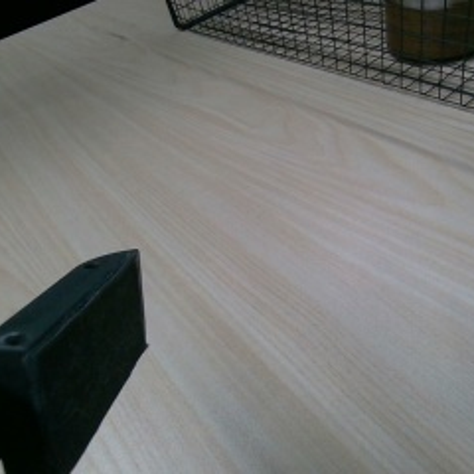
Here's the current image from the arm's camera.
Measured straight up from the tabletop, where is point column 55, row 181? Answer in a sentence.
It's 0.0 cm up.
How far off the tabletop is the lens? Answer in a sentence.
The camera is at 13.5 cm.
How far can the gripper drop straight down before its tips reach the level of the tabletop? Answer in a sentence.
The tips are 5.0 cm up.
